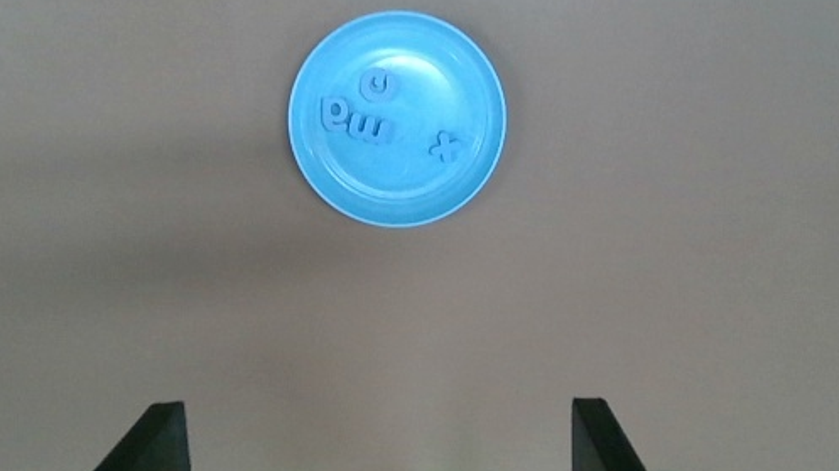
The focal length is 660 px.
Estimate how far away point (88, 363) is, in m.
0.66
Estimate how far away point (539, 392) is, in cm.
69.1
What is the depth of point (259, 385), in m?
0.67
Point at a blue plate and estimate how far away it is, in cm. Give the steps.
Location: (397, 98)
Opposite edges: (289, 119), (505, 119)
Size in pixels = 505 - 289 = 216 px
Real size ≈ 19.7 cm
Distance = focal length · real size / size in pixels = 660 · 19.7 / 216 = 60.2 cm
